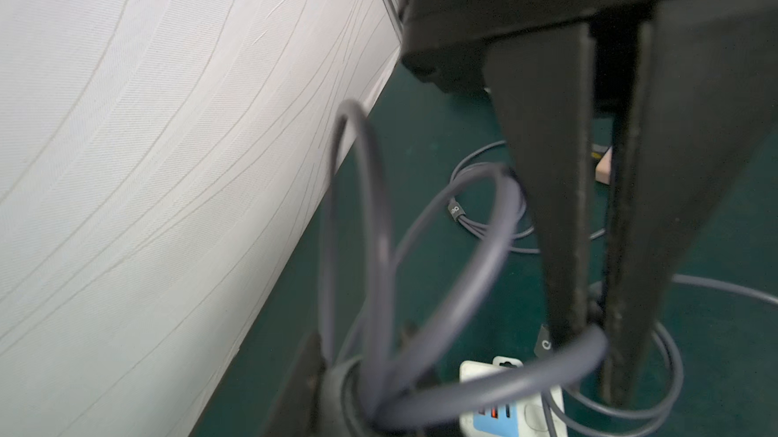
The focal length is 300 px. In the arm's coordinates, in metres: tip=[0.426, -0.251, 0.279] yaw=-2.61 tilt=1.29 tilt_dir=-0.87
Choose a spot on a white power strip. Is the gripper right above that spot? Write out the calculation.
White power strip: pixel (508, 427)
Spot straight below the gripper: (348, 346)
Error right in the image ~ 0.008 m
Error up in the image ~ 0.002 m
Image right, in the arm's axes = (cos(yaw), sin(yaw)) = (cos(-2.61), sin(-2.61)) = (-0.862, -0.507)
Image up, in the arm's axes = (-sin(yaw), cos(yaw)) = (0.507, -0.862)
Move = error right * image right + error up * image up = 0.008 * (-0.862, -0.507) + 0.002 * (0.507, -0.862) = (-0.006, -0.006) m
New position = tip + move = (0.426, -0.251) + (-0.006, -0.006) = (0.420, -0.257) m
Length of the move = sqrt((-0.006)**2 + (-0.006)**2) = 0.008 m
Lined up (within 0.02 m)? 0.008 < 0.02, so yes
